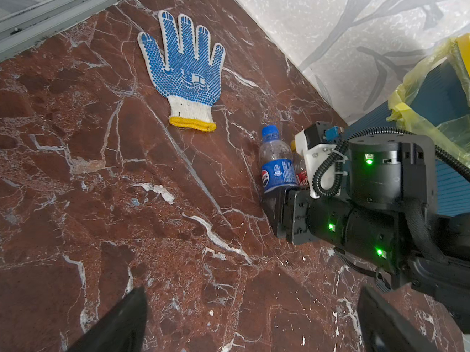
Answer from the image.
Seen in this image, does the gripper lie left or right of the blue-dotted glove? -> right
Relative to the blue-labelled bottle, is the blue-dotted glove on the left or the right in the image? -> left
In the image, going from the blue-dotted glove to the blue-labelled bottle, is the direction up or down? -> down
